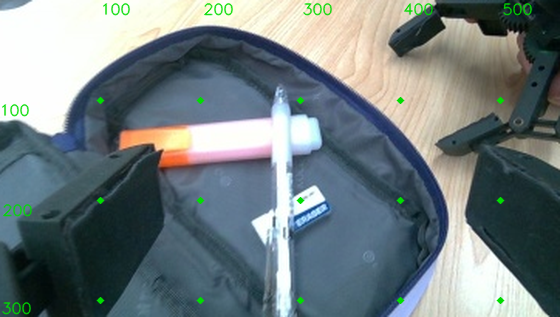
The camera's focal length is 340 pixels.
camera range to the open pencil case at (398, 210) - 0.200 m
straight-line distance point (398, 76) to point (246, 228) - 0.172 m
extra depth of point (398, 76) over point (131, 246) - 0.183 m
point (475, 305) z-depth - 0.184 m
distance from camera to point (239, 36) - 0.223 m
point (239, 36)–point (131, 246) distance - 0.173 m
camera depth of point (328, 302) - 0.176 m
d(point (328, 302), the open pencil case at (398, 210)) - 0.068 m
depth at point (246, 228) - 0.195 m
